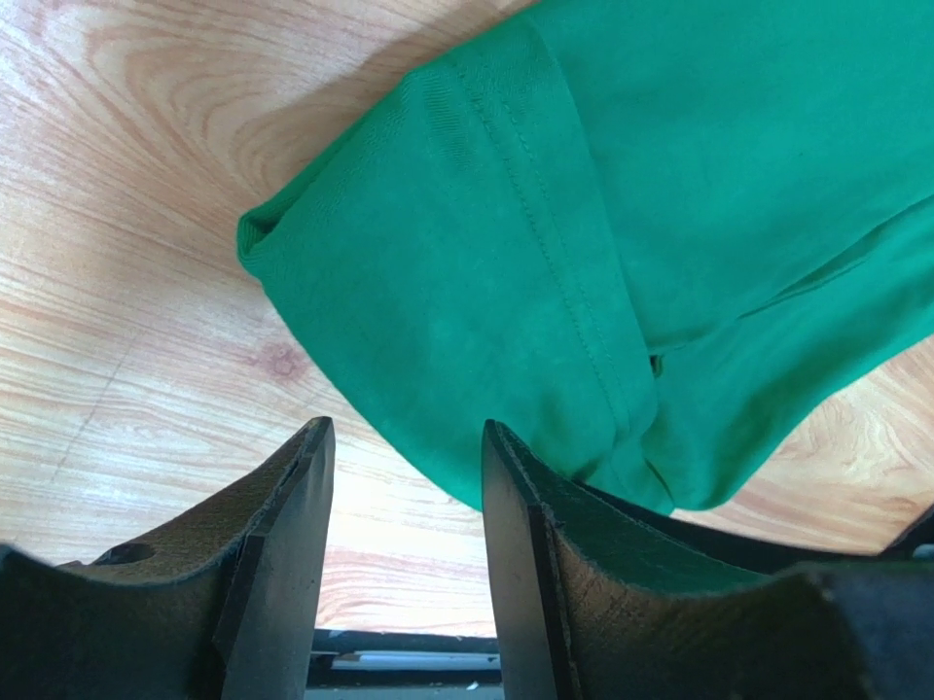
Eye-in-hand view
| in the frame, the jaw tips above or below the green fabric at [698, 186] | below |
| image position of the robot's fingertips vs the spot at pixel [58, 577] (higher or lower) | higher |
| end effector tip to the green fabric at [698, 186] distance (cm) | 12.9 |
